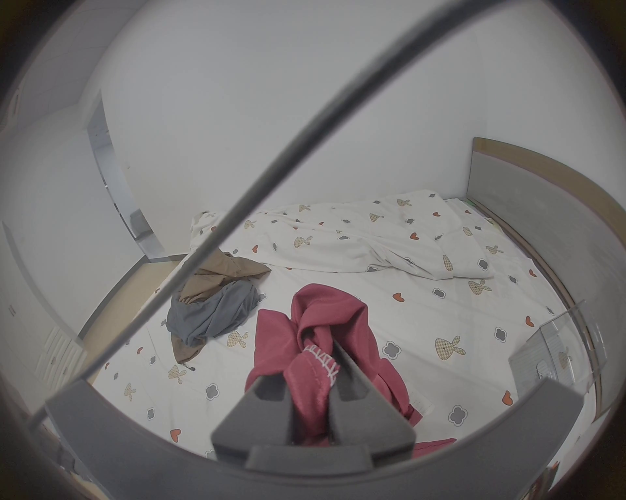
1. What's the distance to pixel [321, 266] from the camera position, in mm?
667 millimetres.
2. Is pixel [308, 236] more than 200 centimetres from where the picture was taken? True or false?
False.
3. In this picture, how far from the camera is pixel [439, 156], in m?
0.797 metres.
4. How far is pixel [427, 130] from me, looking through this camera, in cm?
72.7 centimetres.
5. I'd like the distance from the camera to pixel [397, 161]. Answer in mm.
866 millimetres.
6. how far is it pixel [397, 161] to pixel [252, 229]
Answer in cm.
94.0 centimetres.
